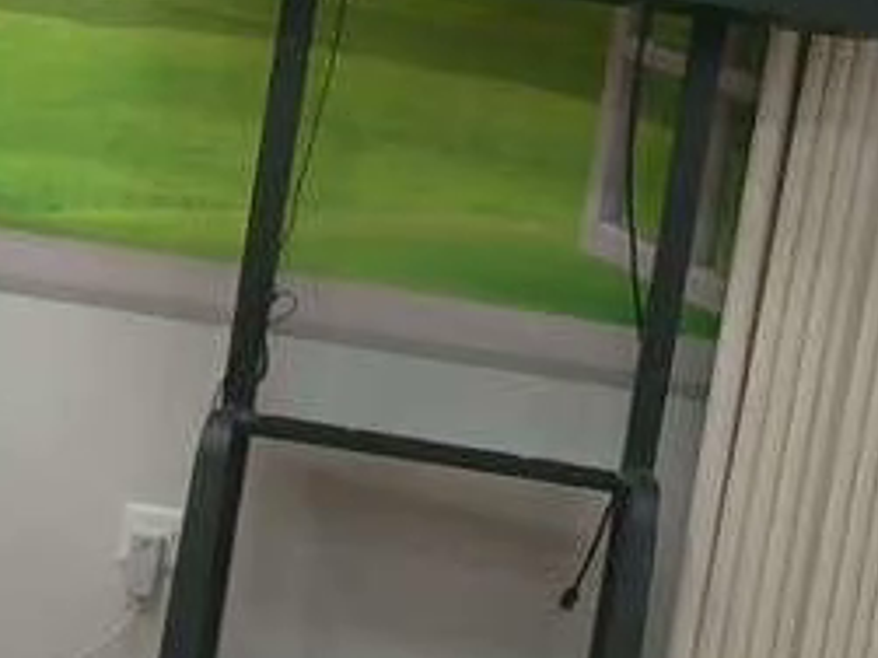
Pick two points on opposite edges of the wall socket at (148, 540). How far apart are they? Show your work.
Real size ≈ 13.9 cm
Opposite edges: (138, 604), (155, 504)
Size in the image = √((155 − 138)² + (604 − 504)²) = 101 px
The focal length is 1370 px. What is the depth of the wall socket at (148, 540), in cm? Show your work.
Depth = focal length × real size / size in the image = 1370 × 13.9 / 101 = 188.5 cm
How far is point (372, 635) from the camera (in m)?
1.90
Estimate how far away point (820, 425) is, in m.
1.74
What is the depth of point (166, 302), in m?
1.85
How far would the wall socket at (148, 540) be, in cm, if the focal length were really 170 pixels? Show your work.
Depth = focal length × real size / size in the image = 170 × 13.9 / 101 = 23.4 cm
